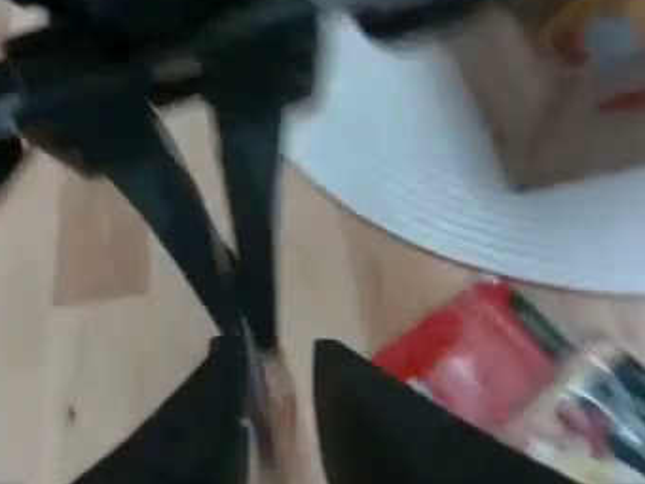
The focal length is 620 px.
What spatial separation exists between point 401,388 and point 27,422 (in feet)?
0.678

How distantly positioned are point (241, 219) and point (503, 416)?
13.5cm

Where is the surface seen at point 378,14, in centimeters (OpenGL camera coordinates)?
(1.5, 6.6, -18.4)

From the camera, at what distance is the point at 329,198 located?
0.278 meters

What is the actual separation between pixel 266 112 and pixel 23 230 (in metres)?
0.191

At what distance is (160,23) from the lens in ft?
0.467

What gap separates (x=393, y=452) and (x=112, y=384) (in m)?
0.199

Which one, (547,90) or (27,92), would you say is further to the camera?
(547,90)

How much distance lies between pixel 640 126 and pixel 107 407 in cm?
23.0

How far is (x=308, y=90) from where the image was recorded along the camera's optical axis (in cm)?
17.3

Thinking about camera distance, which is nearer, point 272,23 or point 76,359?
point 272,23

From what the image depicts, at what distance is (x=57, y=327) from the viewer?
256 millimetres

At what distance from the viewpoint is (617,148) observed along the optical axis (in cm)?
25.7

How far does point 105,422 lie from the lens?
9.23 inches

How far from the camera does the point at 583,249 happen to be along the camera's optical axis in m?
0.256

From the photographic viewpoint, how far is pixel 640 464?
0.715 ft

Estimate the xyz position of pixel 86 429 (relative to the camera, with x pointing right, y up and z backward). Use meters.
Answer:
(-0.095, -0.076, -0.234)

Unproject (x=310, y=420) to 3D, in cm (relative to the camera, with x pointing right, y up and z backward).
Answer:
(-0.5, -6.7, -23.1)

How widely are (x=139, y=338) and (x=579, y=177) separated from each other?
0.193 meters

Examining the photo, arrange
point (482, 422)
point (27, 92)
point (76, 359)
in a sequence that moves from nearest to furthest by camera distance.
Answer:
point (27, 92)
point (482, 422)
point (76, 359)

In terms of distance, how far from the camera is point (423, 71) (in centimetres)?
30.6

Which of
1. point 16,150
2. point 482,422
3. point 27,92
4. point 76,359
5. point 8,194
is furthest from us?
point 8,194

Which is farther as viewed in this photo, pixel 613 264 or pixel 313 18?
pixel 613 264
